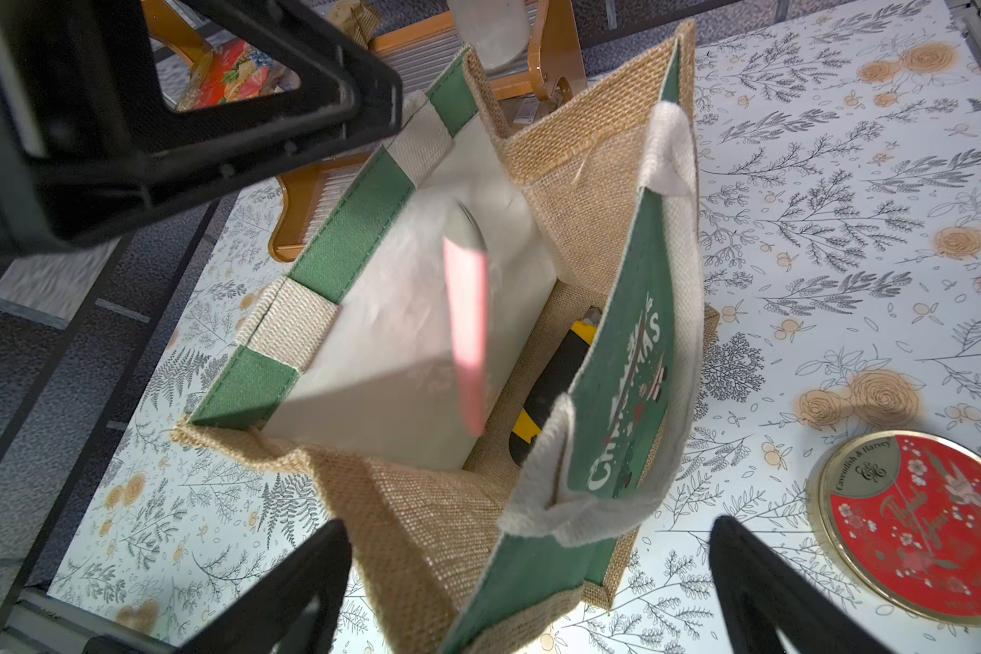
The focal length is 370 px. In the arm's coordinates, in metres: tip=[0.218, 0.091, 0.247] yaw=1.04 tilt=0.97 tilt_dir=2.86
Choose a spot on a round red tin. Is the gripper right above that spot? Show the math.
Round red tin: at (925, 523)
Spot straight below the gripper: (527, 538)
Gap right in the image ≈ 0.180 m
Gap up in the image ≈ 0.005 m
Image right, in the arm's axes = (cos(yaw), sin(yaw)) = (cos(1.04), sin(1.04)) = (0.506, 0.862)
Image up, in the arm's axes = (-sin(yaw), cos(yaw)) = (-0.862, 0.506)
Move = gap right × image right + gap up × image up = 0.180 × (0.506, 0.862) + 0.005 × (-0.862, 0.506) = (0.087, 0.158) m
Target = tip + move = (0.218, 0.091) + (0.087, 0.158) = (0.305, 0.249) m
Length of the move = √(0.087² + 0.158²) = 0.180 m
Lined up (within 0.02 m)? 0.180 ≥ 0.02, so no
